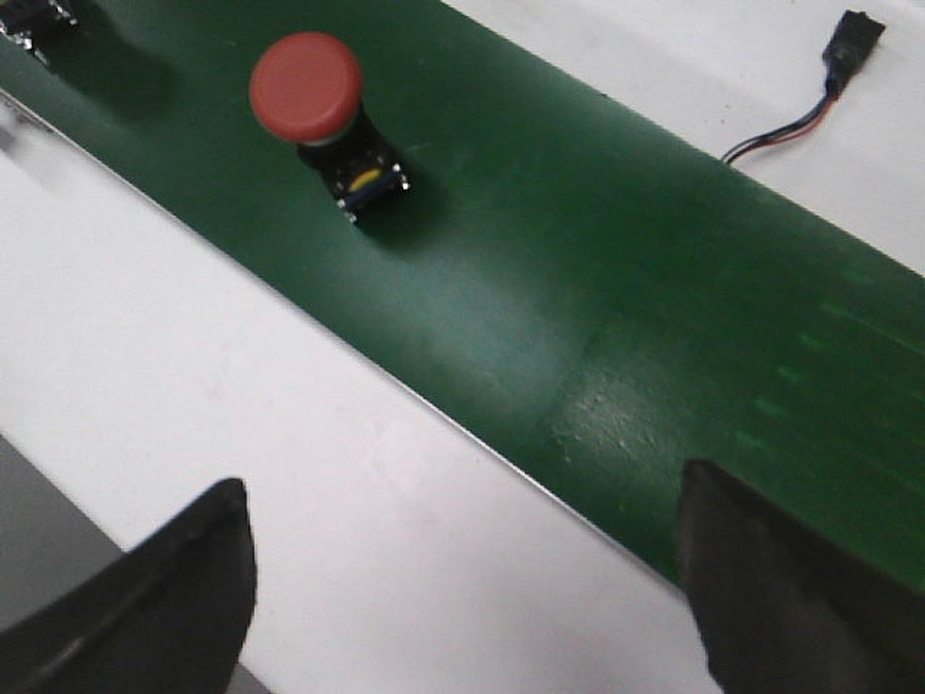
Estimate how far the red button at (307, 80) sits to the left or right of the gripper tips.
5.4 cm to the left or so.
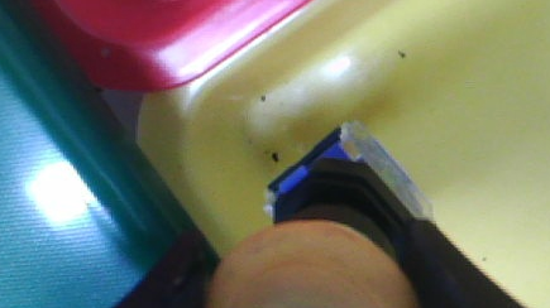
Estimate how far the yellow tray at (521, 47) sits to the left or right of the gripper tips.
6.3 cm to the right or so.
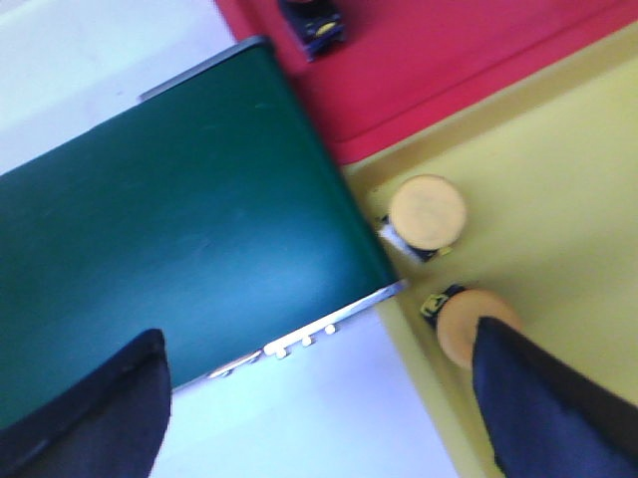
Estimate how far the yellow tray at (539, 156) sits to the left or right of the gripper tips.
13.8 cm to the right or so.
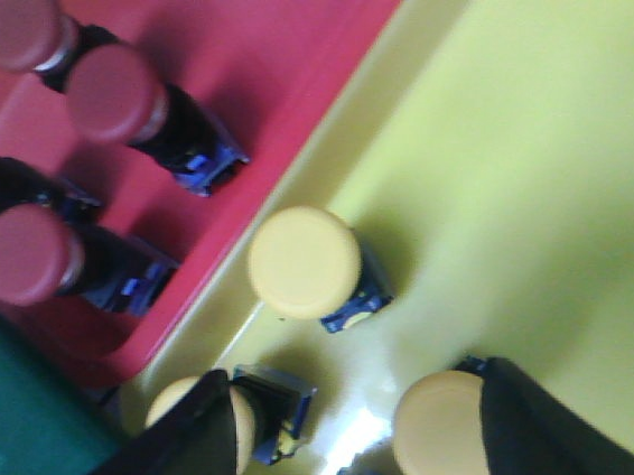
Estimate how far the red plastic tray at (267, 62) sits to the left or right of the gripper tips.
4.7 cm to the left or so.
